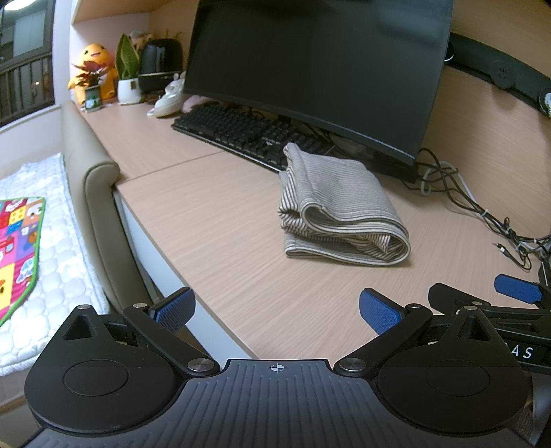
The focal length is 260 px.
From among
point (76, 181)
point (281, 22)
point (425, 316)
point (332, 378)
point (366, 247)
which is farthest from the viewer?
point (281, 22)

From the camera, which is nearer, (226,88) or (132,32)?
(226,88)

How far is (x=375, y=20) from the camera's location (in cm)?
30.8

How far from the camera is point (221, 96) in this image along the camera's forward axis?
605 millimetres

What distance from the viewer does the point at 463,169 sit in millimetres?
465

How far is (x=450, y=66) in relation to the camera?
383 millimetres

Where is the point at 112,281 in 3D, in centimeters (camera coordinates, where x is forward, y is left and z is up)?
(49.7, 37.1, -11.4)

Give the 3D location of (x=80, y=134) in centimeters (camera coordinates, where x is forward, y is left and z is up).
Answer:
(50.5, 51.5, 25.3)

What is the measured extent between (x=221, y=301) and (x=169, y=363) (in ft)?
0.626

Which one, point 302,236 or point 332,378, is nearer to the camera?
point 332,378

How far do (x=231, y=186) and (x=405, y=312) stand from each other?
369 millimetres

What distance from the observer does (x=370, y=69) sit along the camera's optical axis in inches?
14.01

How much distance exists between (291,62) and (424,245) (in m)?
0.422

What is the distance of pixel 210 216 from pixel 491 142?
584 mm

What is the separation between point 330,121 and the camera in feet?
1.465

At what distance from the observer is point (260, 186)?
43.4 cm

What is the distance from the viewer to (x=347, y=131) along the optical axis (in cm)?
42.8

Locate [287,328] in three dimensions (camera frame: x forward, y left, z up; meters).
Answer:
(0.233, -0.010, -0.092)

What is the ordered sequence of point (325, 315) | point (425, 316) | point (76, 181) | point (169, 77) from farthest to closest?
point (169, 77) > point (76, 181) > point (325, 315) > point (425, 316)

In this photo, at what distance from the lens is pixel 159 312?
9.9cm

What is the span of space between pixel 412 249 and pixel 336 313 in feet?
0.574

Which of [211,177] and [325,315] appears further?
[211,177]

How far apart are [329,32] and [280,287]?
0.447m
